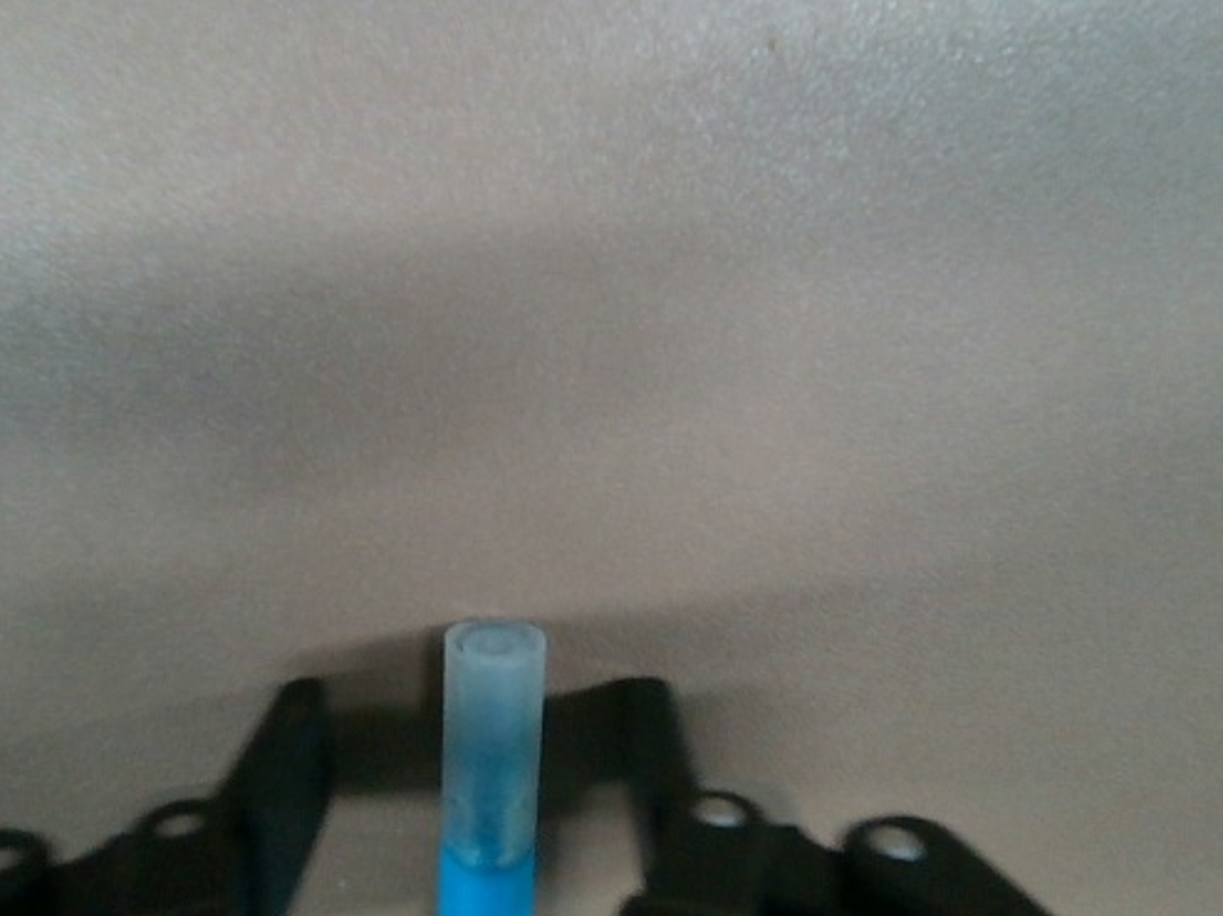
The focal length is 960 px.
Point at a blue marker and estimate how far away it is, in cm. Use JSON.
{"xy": [496, 659], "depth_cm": 14.3}
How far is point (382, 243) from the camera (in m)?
0.139
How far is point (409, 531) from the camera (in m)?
0.148
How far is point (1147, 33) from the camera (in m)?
0.133
